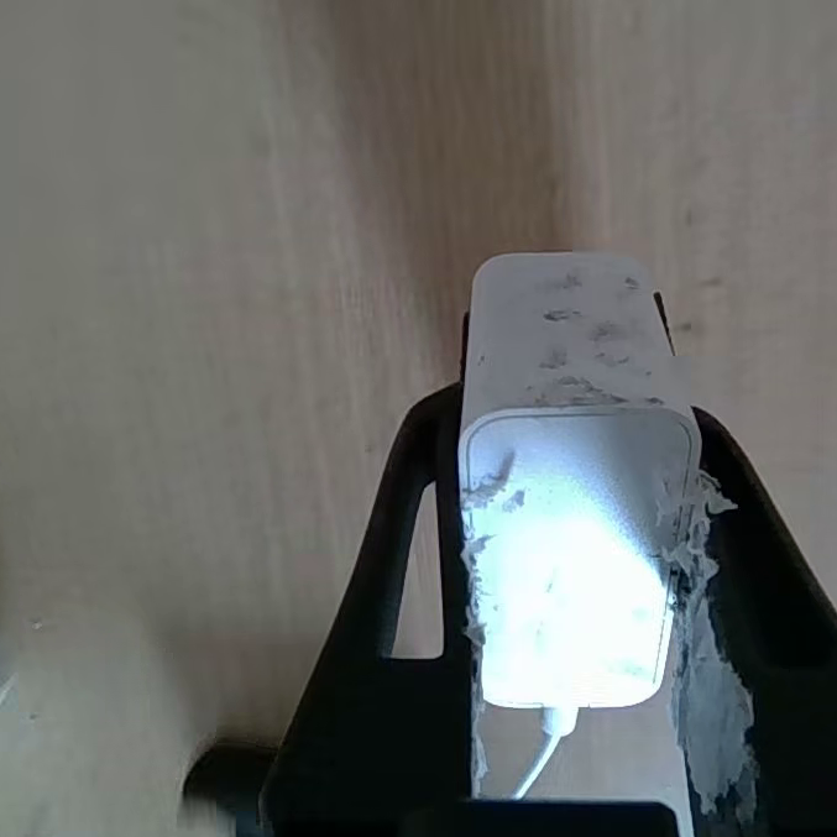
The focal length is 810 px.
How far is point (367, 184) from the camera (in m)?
0.164
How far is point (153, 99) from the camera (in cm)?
16.3
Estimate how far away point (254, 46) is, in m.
0.158
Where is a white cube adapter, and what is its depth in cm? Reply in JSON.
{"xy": [577, 424], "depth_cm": 9.8}
